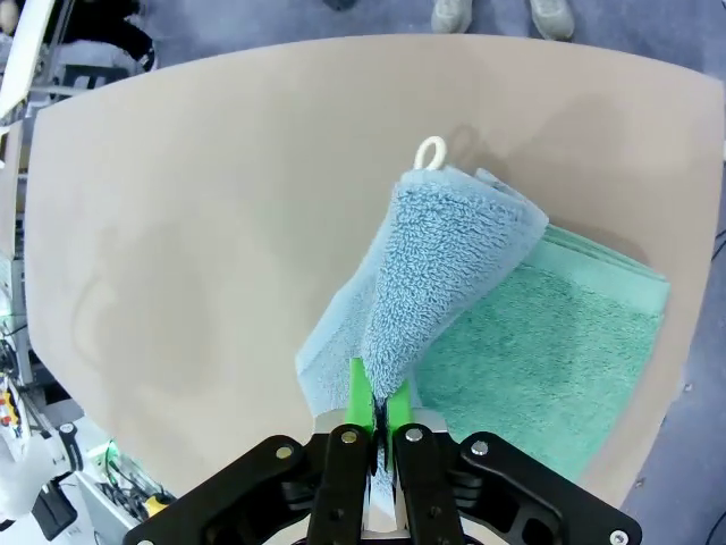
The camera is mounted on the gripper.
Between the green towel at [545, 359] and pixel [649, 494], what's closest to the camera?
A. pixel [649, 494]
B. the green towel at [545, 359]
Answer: B. the green towel at [545, 359]
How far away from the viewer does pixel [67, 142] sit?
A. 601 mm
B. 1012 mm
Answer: A. 601 mm
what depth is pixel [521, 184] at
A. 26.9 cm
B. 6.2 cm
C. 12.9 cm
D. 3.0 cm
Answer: A. 26.9 cm
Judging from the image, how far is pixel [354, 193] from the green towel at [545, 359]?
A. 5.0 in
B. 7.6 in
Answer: B. 7.6 in
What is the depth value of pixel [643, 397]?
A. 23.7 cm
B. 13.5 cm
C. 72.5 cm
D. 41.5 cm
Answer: A. 23.7 cm
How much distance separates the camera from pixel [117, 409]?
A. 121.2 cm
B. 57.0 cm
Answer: B. 57.0 cm
